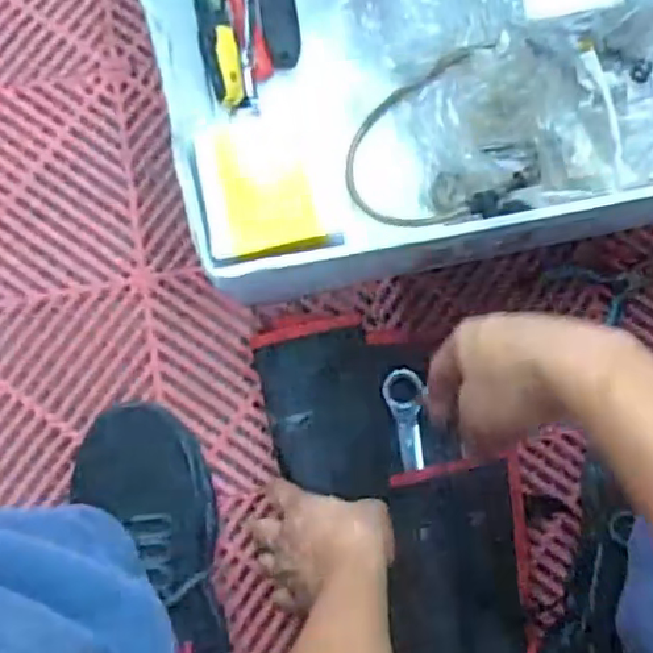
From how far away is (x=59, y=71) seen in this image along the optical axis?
2.427 feet

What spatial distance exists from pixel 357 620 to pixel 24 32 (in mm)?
596

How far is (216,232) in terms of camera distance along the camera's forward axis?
57.9 cm

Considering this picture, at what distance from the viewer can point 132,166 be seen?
2.392 ft

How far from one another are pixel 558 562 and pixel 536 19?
46.6 centimetres

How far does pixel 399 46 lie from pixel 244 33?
0.138 metres

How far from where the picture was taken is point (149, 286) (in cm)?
72.1

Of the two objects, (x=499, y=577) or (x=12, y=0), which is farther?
(x=12, y=0)

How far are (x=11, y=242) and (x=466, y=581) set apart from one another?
0.488 m

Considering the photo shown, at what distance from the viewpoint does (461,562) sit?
0.680 m

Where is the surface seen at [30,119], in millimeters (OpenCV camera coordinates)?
(-263, -188, 738)

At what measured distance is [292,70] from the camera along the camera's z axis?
0.726 meters

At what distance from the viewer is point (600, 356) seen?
0.362 metres

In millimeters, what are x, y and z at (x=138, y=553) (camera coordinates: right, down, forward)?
(-130, 159, 604)

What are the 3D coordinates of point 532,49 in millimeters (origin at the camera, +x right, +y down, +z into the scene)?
(174, -235, 644)

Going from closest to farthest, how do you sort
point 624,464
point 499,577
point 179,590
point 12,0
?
point 624,464 → point 179,590 → point 499,577 → point 12,0

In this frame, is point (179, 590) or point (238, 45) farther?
point (238, 45)

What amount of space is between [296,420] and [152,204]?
24.2 cm

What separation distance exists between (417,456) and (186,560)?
20.0 centimetres

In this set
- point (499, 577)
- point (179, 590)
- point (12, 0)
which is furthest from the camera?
point (12, 0)

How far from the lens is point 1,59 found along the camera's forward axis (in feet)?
2.449

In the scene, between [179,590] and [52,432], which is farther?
[52,432]

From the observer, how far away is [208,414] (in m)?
0.708
